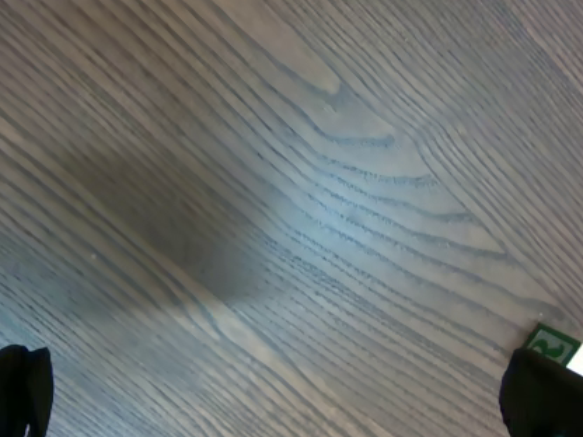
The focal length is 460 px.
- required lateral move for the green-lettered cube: right
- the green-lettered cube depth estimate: 0.235 meters
